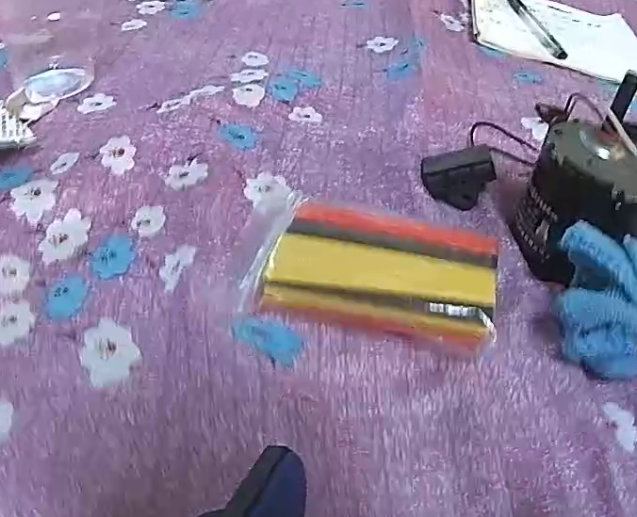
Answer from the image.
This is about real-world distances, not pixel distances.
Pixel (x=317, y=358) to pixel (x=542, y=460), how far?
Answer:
8.2 centimeters
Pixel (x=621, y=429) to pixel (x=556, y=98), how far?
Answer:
26.2 centimeters
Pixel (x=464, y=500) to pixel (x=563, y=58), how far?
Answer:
38.0 centimeters
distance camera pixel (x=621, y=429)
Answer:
17.6 centimeters
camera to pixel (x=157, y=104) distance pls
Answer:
30.2 centimeters
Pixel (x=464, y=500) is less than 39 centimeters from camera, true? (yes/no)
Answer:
yes
